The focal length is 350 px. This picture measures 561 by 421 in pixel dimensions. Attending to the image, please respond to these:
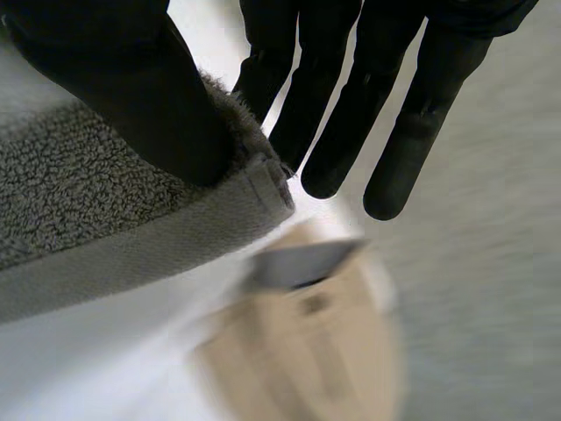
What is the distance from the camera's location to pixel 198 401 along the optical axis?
0.920 ft

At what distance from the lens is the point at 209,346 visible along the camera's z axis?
0.295 metres

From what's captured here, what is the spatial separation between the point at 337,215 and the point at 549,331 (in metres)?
0.395

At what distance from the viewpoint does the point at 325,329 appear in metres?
0.356

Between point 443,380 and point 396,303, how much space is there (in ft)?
0.622

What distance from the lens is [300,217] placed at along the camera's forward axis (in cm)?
56.1

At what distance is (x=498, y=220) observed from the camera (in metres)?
0.542

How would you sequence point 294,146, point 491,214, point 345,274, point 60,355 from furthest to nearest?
point 491,214 → point 345,274 → point 60,355 → point 294,146

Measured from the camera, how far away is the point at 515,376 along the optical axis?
24.27 inches

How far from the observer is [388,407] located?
0.369 meters

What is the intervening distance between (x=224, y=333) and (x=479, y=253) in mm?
469

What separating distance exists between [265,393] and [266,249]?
0.496 feet

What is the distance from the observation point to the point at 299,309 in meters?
0.349

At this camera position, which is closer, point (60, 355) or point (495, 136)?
point (60, 355)

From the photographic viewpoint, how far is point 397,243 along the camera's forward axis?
0.638 m

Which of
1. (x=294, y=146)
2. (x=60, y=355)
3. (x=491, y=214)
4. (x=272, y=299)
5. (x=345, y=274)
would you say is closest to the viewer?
(x=294, y=146)

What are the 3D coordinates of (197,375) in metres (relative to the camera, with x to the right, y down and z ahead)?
(-0.066, 0.140, 0.286)

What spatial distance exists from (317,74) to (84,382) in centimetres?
23.9

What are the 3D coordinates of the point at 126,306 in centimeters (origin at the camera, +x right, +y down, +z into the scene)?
(-11.7, 7.7, 26.8)

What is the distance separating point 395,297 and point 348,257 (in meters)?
0.297

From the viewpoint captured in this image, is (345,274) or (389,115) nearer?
(345,274)

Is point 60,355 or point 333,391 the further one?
point 333,391

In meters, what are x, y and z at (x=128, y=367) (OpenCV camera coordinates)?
(-0.109, 0.117, 0.250)
